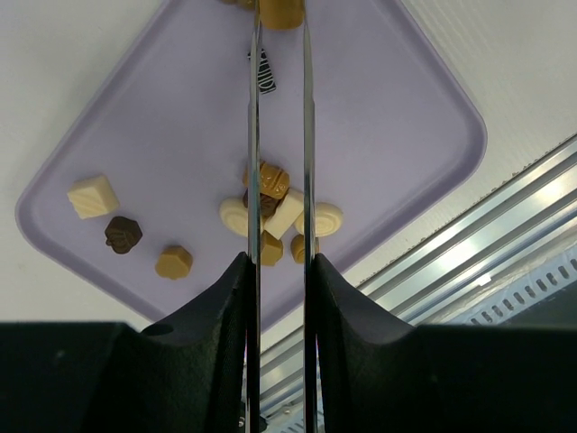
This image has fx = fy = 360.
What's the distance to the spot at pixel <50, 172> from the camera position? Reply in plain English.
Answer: The scene depth at the spot at pixel <50, 172> is 10.2 in.
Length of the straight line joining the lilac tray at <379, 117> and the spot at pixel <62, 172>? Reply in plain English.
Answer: The distance of the lilac tray at <379, 117> from the spot at pixel <62, 172> is about 9.2 in.
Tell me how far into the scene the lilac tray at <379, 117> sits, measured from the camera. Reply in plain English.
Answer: From where the picture was taken, the lilac tray at <379, 117> is about 9.6 in away.
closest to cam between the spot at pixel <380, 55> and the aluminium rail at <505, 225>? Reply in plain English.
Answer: Out of the spot at pixel <380, 55> and the aluminium rail at <505, 225>, closest to the camera is the spot at pixel <380, 55>.
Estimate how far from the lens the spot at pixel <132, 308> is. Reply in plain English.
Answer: The distance between the camera and the spot at pixel <132, 308> comes out to 12.2 in.
